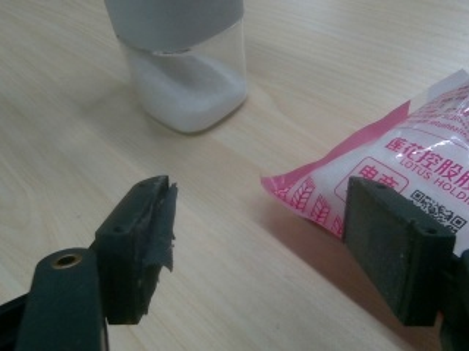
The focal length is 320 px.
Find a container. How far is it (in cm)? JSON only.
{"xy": [179, 35], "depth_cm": 17.6}
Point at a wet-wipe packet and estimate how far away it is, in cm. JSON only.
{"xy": [449, 149], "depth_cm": 13.6}
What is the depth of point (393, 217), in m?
0.075
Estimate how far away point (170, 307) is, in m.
0.161
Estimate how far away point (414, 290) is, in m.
0.068
